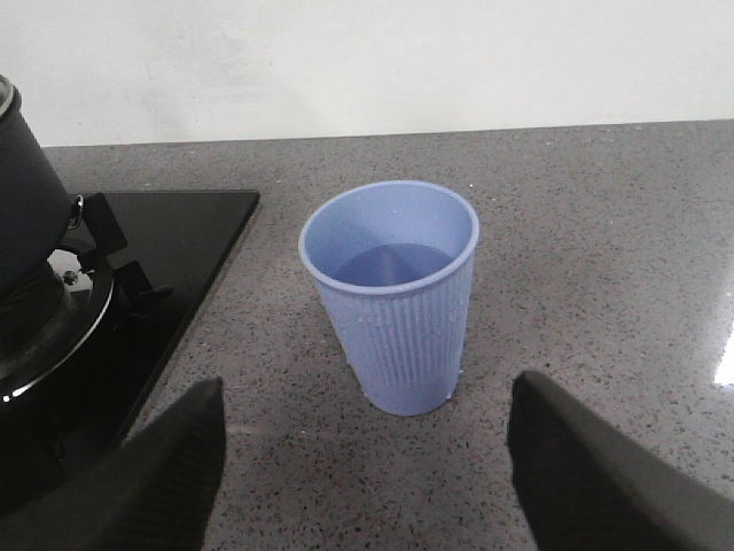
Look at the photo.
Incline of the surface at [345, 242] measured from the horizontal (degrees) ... 78
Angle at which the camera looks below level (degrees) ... 42
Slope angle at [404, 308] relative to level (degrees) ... 85
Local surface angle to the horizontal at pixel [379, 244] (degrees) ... 66
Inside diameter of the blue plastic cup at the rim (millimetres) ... 76
